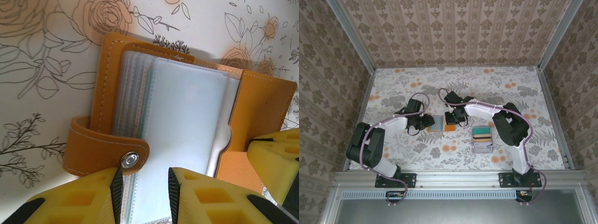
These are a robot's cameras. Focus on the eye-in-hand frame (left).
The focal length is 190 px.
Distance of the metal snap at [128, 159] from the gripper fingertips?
roughly 13 millimetres
